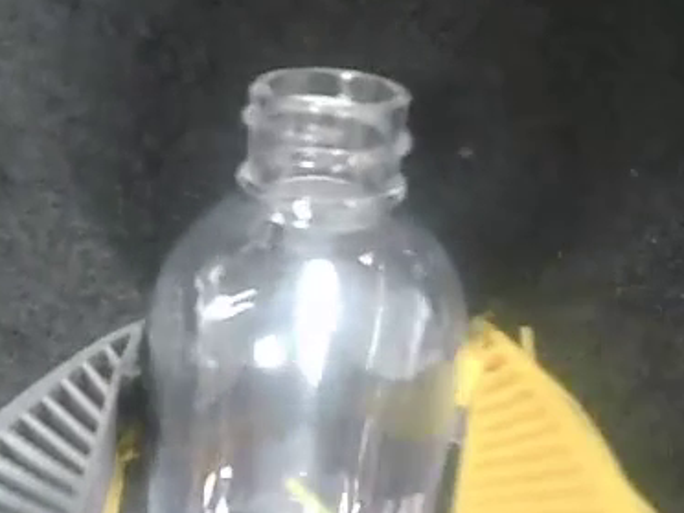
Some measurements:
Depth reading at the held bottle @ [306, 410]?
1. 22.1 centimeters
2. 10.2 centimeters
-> 2
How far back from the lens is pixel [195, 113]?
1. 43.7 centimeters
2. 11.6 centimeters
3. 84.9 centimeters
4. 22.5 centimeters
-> 2
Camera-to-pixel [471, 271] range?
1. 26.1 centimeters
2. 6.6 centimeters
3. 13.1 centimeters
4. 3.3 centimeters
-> 3
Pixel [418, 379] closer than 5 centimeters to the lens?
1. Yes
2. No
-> 2
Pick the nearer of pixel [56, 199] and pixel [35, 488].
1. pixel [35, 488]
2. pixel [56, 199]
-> 1
